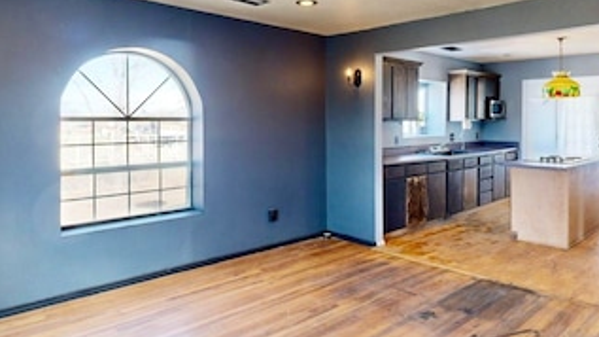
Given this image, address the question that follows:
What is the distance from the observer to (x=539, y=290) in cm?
382

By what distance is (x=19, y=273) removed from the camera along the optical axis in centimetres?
359

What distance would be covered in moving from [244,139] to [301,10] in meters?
1.39

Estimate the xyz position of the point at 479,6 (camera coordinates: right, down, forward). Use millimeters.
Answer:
(1575, -1414, 3962)

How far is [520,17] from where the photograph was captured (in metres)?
3.73

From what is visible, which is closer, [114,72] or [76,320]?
[76,320]

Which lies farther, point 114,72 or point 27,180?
point 114,72

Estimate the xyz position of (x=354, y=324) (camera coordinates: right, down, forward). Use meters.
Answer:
(0.38, 1.02, 3.31)

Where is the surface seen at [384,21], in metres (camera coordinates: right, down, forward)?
(0.88, -1.49, 4.68)

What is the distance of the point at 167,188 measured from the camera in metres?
4.58

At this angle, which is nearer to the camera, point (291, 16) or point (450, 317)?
point (450, 317)

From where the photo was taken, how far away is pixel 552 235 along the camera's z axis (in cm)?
511

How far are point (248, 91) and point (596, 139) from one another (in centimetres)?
698

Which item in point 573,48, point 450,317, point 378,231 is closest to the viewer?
point 450,317

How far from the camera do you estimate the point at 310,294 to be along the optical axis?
152 inches

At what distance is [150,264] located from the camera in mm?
4255

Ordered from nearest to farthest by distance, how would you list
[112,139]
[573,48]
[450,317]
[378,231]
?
[450,317] → [112,139] → [378,231] → [573,48]

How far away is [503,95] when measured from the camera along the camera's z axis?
8556 mm

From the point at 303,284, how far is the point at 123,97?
2227 millimetres

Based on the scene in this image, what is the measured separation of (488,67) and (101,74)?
6.98 metres

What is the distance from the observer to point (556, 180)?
502cm

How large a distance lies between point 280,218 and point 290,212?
145 mm

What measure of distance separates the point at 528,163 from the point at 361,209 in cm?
199
